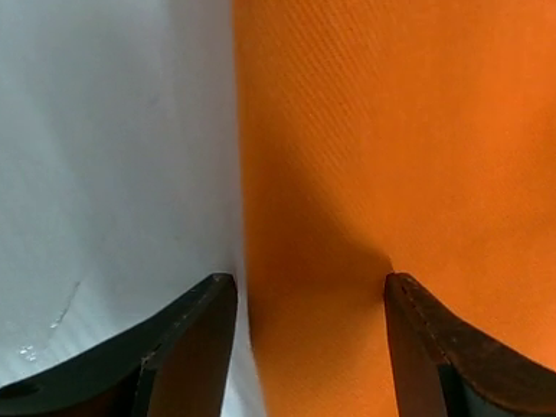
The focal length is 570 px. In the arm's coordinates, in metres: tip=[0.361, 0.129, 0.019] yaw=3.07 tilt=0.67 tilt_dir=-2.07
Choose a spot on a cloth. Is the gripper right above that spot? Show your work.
Cloth: pixel (512, 111)
Spot straight below the gripper: (304, 279)
Gap right in the image ≈ 0.059 m
Gap up in the image ≈ 0.042 m
Image right, in the arm's axes = (cos(yaw), sin(yaw)) = (cos(3.07), sin(3.07)) = (-0.997, 0.072)
Image up, in the arm's axes = (-sin(yaw), cos(yaw)) = (-0.072, -0.997)
Move = gap right * image right + gap up * image up = 0.059 * (-0.997, 0.072) + 0.042 * (-0.072, -0.997) = (-0.062, -0.038) m
New position = tip + move = (0.361, 0.129) + (-0.062, -0.038) = (0.299, 0.091) m
Length of the move = sqrt((-0.062)^2 + (-0.038)^2) = 0.073 m
Lined up (within 0.02 m)? 0.073 >= 0.02, so no
